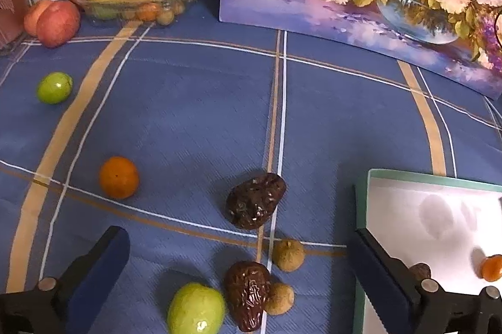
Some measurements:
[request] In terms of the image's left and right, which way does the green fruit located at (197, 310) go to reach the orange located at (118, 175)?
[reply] left
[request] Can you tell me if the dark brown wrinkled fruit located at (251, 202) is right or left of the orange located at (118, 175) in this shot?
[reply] right
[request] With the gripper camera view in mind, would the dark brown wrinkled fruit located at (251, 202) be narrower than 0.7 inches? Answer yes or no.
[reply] no
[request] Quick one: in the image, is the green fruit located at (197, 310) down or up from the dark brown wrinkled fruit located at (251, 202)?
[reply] down
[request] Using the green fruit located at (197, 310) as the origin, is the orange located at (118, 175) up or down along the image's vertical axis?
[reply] up
